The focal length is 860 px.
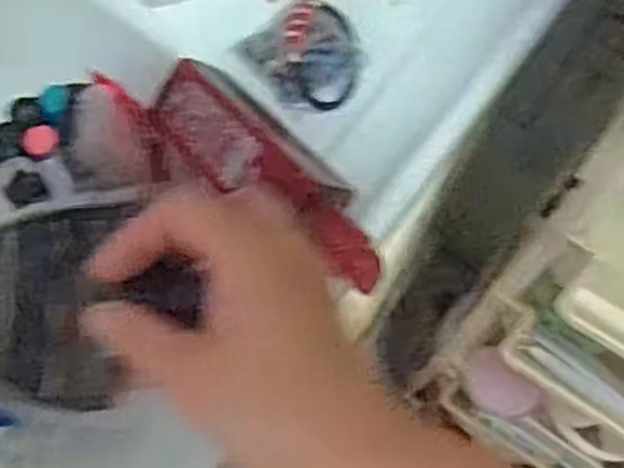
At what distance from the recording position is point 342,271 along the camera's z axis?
0.45 m

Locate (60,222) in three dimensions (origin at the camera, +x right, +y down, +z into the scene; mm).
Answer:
(-110, -5, 378)

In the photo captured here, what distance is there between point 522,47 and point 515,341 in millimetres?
229

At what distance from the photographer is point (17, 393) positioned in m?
0.37

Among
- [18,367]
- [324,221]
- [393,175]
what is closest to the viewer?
[18,367]

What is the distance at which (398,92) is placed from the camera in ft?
1.73

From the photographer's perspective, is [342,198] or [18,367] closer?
[18,367]

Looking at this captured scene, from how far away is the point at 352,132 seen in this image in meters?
0.52

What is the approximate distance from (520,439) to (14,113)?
0.62 metres

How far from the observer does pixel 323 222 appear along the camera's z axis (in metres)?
0.45

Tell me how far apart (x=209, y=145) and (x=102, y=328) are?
0.575 feet

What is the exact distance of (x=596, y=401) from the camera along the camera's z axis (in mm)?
632

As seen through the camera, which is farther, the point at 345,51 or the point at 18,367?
the point at 345,51

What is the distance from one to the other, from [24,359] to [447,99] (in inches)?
11.22

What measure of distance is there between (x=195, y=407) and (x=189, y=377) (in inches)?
0.41

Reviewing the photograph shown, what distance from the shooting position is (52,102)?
50.8cm

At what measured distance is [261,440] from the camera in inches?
11.31

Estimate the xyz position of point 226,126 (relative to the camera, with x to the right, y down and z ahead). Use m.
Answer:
(-0.047, -0.059, 0.473)

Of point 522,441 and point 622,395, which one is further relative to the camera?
point 522,441

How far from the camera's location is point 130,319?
12.73 inches

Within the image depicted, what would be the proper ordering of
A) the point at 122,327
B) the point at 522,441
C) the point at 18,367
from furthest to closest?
the point at 522,441 > the point at 18,367 > the point at 122,327

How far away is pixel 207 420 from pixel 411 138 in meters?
0.26

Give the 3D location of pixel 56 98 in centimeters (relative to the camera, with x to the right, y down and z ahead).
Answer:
(-15.1, -8.0, 51.0)
